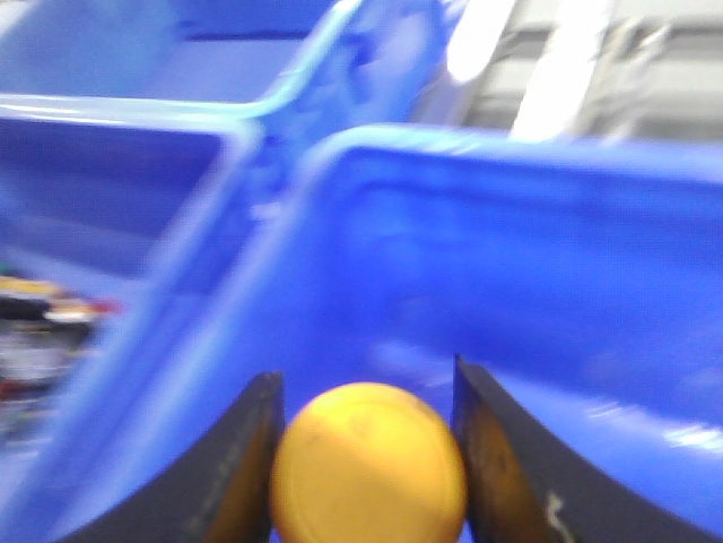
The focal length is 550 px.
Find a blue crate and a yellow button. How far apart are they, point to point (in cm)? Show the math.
Blue crate: at (560, 265), depth ≈ 31.9 cm
Yellow button: at (367, 470), depth ≈ 9.6 cm
Gap in the image plane ≈ 11.9 cm
Depth gap = 31.9 − 9.6 = 22.3 cm
Straight-line distance = √(gap in the image plane² + depth gap²) = √(11.9² + 22.3²) = 25.3 cm
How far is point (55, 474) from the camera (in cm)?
25.3
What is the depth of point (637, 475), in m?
0.319
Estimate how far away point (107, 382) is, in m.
0.268
